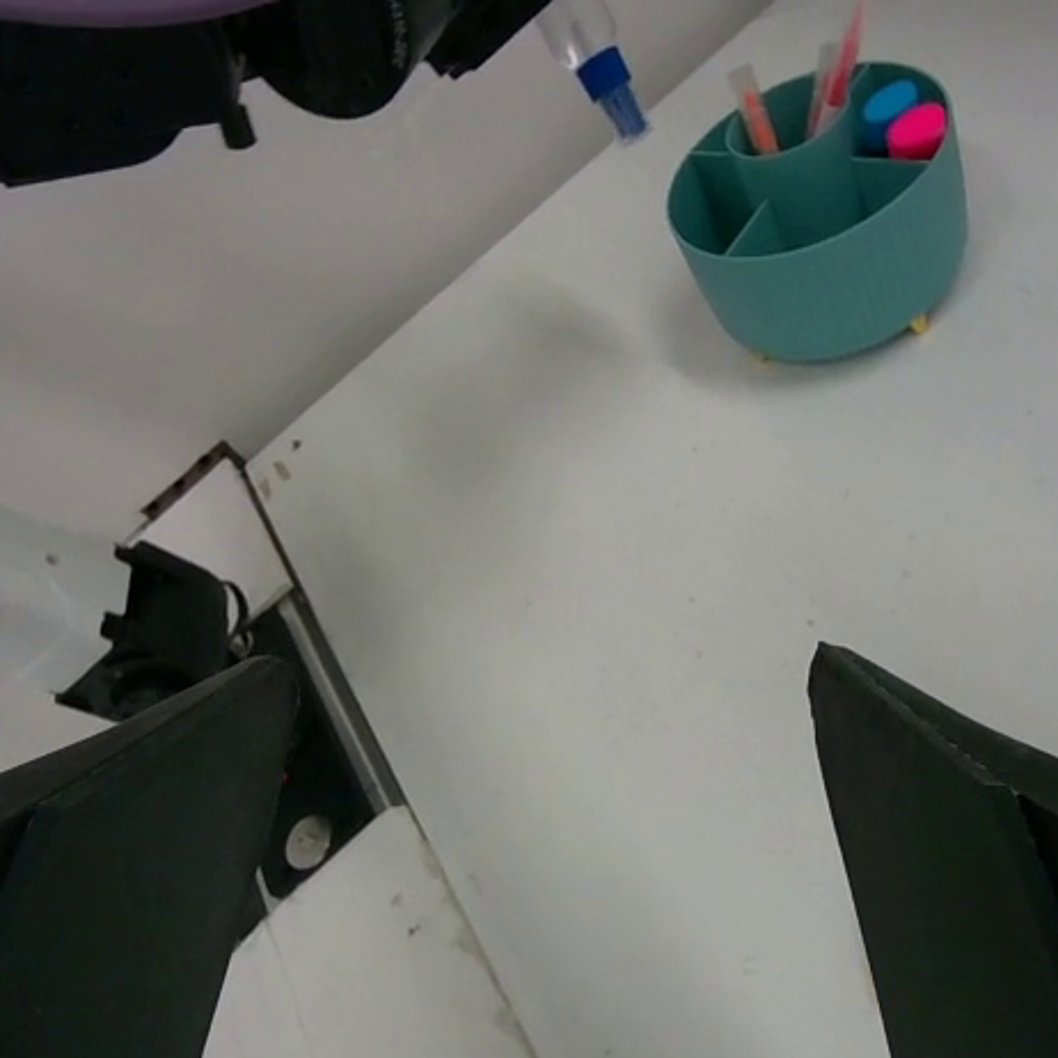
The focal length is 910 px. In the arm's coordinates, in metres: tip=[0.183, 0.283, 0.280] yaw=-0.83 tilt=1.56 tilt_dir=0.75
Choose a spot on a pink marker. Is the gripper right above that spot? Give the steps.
Pink marker: pixel (914, 136)
Where the gripper would land: (883, 1009)
Gap right in the picture: about 0.112 m
Gap up in the picture: about 0.326 m
Picture right, in the arm's axes = (cos(yaw), sin(yaw)) = (cos(-0.83), sin(-0.83)) = (0.675, -0.738)
Picture up, in the arm's axes = (-sin(yaw), cos(yaw)) = (0.738, 0.675)
Move = gap right * picture right + gap up * picture up = 0.112 * (0.675, -0.738) + 0.326 * (0.738, 0.675) = (0.316, 0.137) m
Target = tip + move = (0.183, 0.283) + (0.316, 0.137) = (0.499, 0.420) m
Distance to move = sqrt(0.316^2 + 0.137^2) = 0.344 m
Lined up (within 0.02 m)? 0.344 >= 0.02, so no
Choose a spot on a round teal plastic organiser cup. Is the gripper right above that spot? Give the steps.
Round teal plastic organiser cup: pixel (818, 246)
Where the gripper would land: (883, 1009)
Gap right in the picture: about 0.057 m (as if seen from straight overhead; perspective puts the point's pixel left of the landing spot)
Gap up in the picture: about 0.298 m
Picture right, in the arm's axes = (cos(yaw), sin(yaw)) = (cos(-0.83), sin(-0.83)) = (0.675, -0.738)
Picture up, in the arm's axes = (-sin(yaw), cos(yaw)) = (0.738, 0.675)
Move = gap right * picture right + gap up * picture up = 0.057 * (0.675, -0.738) + 0.298 * (0.738, 0.675) = (0.258, 0.159) m
Target = tip + move = (0.183, 0.283) + (0.258, 0.159) = (0.441, 0.442) m
Distance to move = sqrt(0.258^2 + 0.159^2) = 0.303 m
Lined up (within 0.02 m)? 0.303 >= 0.02, so no
